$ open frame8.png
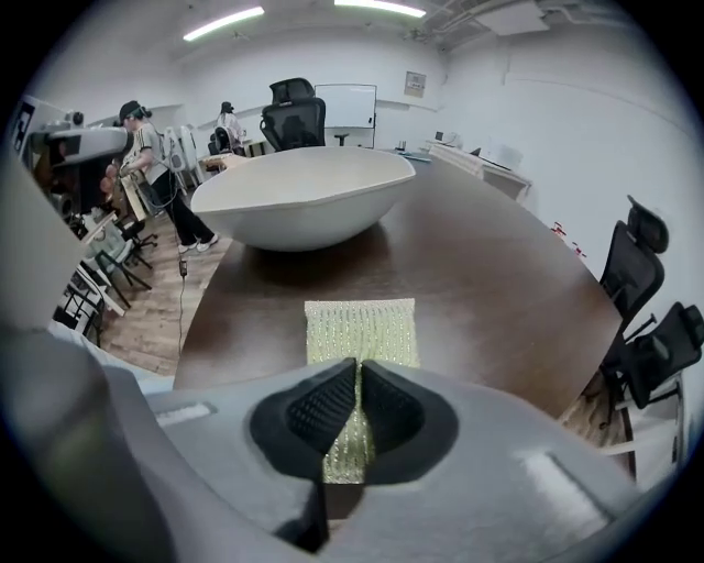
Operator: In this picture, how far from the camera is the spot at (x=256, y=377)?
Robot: roughly 11.4cm
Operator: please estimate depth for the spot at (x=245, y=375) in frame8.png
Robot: roughly 11.4cm
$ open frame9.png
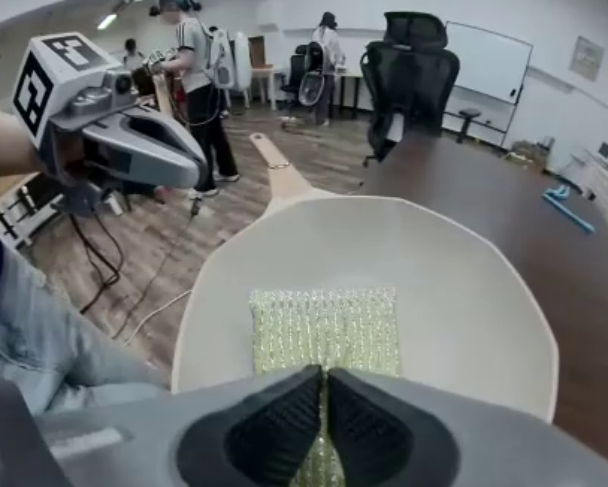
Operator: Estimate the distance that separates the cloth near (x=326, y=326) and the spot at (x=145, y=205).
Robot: roughly 229.4cm
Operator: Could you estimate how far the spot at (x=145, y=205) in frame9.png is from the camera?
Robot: roughly 185.3cm
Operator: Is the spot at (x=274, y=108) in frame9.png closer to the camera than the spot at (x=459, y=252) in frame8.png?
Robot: no
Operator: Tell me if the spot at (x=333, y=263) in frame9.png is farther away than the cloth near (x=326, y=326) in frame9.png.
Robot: yes
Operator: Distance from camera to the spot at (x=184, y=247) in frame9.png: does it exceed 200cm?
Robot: no
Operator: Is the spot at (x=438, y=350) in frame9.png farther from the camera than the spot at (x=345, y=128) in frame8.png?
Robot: no
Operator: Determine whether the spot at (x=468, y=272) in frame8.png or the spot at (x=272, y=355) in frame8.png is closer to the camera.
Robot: the spot at (x=272, y=355) in frame8.png
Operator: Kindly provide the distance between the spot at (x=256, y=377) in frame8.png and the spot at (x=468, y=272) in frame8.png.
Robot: roughly 26.0cm
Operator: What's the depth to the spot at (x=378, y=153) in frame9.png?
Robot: roughly 138.8cm
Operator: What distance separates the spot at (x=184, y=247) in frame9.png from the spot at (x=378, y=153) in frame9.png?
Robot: roughly 144.9cm
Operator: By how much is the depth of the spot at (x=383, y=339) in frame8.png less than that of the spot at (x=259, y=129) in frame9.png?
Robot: 313.9cm
